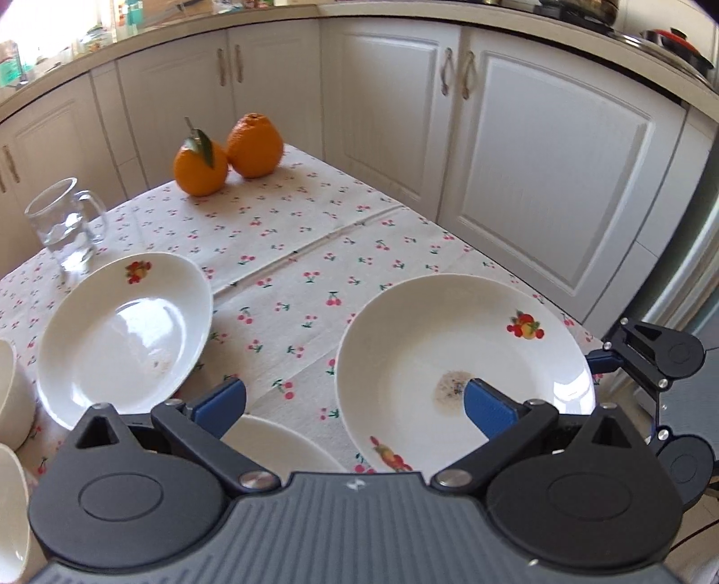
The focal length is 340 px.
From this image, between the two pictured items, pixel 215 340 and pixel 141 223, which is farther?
pixel 141 223

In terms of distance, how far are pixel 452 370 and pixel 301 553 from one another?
207 mm

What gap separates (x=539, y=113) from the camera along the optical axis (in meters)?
0.62

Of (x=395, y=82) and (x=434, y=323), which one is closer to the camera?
(x=434, y=323)

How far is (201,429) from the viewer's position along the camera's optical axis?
0.265 feet

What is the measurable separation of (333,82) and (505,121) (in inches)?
28.38

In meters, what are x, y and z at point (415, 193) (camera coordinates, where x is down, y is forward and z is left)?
(-0.376, 1.104, -0.205)

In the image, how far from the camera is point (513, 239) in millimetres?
892

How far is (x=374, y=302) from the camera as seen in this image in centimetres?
23.7

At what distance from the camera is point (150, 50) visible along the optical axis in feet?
2.14

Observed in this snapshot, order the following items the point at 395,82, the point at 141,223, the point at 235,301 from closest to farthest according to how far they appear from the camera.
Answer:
the point at 235,301
the point at 141,223
the point at 395,82

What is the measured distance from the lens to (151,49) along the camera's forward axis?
0.65 m

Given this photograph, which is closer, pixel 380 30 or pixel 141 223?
pixel 141 223

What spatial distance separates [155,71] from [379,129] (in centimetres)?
79.8

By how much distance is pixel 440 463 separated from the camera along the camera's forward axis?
0.19m

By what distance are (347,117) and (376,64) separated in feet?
0.92

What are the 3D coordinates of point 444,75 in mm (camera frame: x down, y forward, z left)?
(-621, 741, -243)

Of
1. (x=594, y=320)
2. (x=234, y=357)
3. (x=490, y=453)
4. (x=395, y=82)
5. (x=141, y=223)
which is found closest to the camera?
(x=490, y=453)

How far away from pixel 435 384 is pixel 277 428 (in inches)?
4.43

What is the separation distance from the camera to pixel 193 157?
355 millimetres

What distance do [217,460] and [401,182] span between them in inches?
46.07

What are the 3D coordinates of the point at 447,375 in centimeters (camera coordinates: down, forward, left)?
(5.3, 23.0, -6.5)

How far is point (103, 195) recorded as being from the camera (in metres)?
0.84
